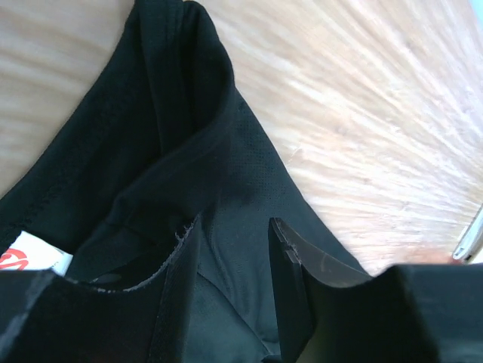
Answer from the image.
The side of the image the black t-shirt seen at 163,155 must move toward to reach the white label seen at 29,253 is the left.
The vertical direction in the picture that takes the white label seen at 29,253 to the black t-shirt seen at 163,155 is up.
